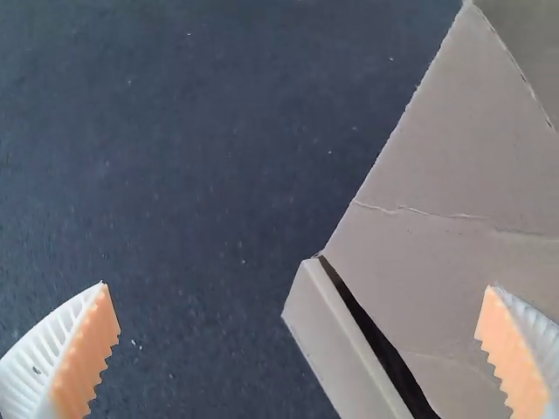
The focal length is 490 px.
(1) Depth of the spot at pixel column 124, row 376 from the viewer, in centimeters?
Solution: Around 22.7 centimeters.
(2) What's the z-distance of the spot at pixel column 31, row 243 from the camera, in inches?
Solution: That's 9.7 inches.
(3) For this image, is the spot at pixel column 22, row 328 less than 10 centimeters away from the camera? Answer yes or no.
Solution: No
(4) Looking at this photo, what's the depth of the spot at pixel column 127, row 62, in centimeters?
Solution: It's about 31.4 centimeters away.
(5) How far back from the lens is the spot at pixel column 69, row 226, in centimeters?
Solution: 25.7 centimeters, roughly.
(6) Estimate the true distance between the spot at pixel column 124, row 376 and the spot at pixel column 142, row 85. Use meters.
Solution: Straight line: 0.193 meters.
